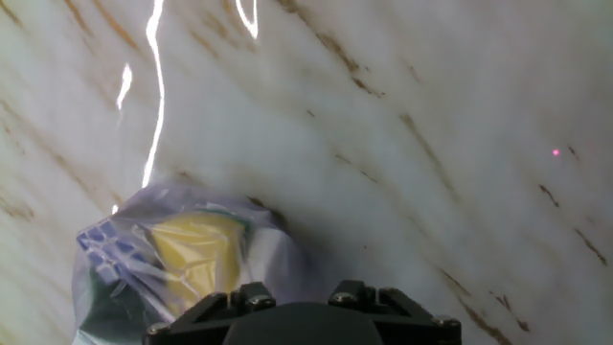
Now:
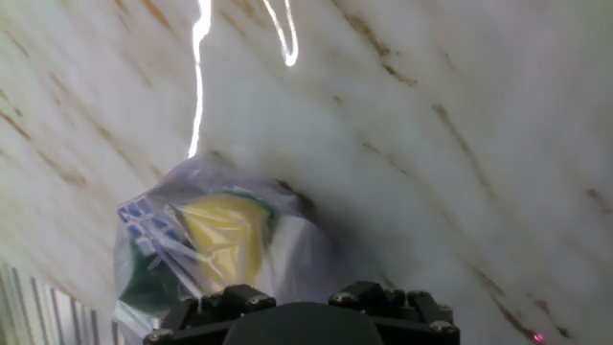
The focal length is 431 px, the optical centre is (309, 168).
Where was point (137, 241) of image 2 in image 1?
[98, 268]
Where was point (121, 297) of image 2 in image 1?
[81, 326]
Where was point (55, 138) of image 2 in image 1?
[1, 168]
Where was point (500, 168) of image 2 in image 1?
[461, 170]
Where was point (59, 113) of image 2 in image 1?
[8, 141]
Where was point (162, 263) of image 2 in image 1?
[127, 288]
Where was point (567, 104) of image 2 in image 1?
[515, 109]
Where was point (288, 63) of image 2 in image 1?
[260, 81]
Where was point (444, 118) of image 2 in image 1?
[409, 127]
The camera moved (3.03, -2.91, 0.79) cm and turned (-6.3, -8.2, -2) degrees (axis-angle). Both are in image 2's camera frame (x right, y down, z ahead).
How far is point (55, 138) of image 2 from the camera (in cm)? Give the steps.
Match in image 1: (1, 168)
Lens distortion: small
With the camera's turn undone = (1, 168) rotated by (6.3, 8.2, 2) degrees = (85, 113)
Parallax in x = 85 − 55 = 30 px
Pixels from centre = 85 − 309 = -224 px
Depth = (focal length × move right − pixels from centre × move ahead) / parallax = (431 × 3.03 − (-224) × 0.79) / 30 = (1305.93 − (-176.96)) / 30 = 1482.89 / 30 = 49.4 cm
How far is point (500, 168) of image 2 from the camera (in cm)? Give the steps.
Match in image 1: (461, 170)
Lens distortion: small
With the camera's turn undone = (461, 170) rotated by (6.3, 8.2, 2) degrees = (536, 128)
Parallax in y = 128 − 168 = -40 px
Pixels from centre = 128 − 168 = -40 px
Depth = (focal length × move down − pixels from centre × move ahead) / parallax = (431 × (-2.91) − (-40) × 0.79) / (-40) = (-1254.21 − (-31.6)) / (-40) = -1222.61 / (-40) = 30.6 cm
